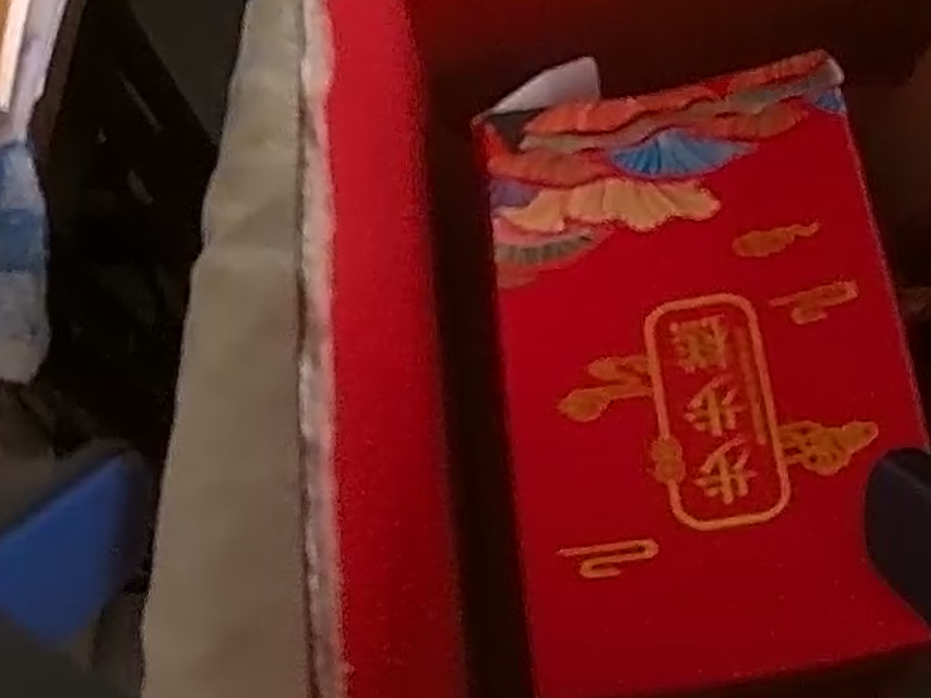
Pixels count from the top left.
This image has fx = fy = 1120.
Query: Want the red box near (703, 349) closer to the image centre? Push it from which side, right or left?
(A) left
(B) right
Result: (B)
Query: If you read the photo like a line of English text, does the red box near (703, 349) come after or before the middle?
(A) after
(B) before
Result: (A)
